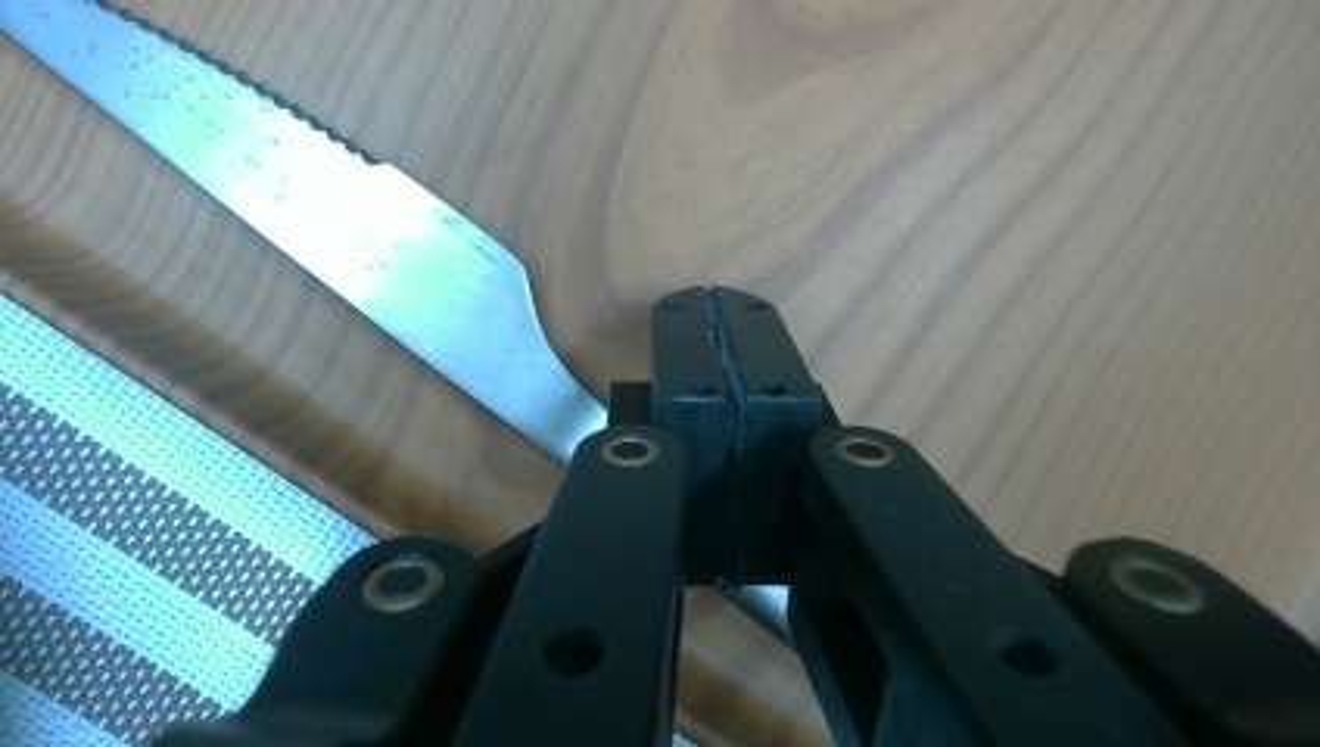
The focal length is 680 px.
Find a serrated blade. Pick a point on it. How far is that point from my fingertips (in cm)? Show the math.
Where the fingertips would meet: at (720, 385), depth ≈ 11.2 cm
Serrated blade: at (390, 247), depth ≈ 10.4 cm
Ahead = object depth - fingertip depth = 10.4 - 11.2 = -0.8 cm
Right of the fingertips ≈ -5.1 cm
Down from the fingertips ≈ -2.1 cm
Total distance = √(ahead² + right² + down²) = √((-0.8)² + (-5.1)² + (-2.1)²) = 5.6 cm
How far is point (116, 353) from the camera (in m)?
0.089
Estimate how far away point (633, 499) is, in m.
0.067
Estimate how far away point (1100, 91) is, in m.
0.123
